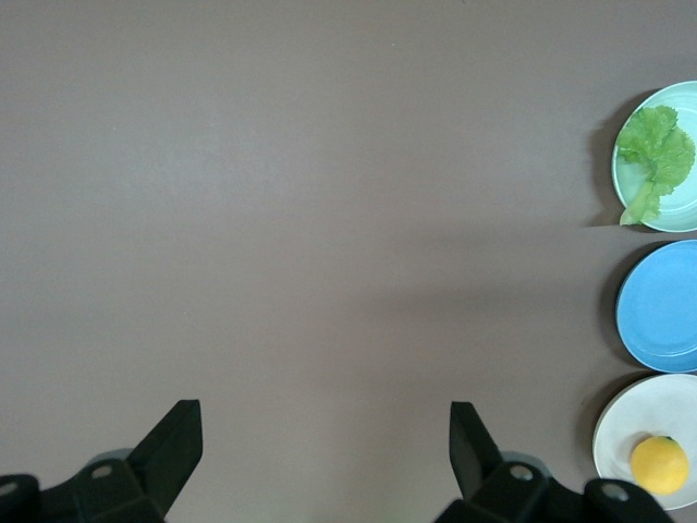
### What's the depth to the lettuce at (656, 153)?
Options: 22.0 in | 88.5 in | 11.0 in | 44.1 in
22.0 in

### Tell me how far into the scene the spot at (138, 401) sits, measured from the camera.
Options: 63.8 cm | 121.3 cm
63.8 cm

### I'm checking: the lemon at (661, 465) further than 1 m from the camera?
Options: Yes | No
No

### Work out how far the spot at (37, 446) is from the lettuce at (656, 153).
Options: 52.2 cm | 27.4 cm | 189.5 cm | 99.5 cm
99.5 cm

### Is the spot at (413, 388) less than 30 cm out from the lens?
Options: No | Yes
No

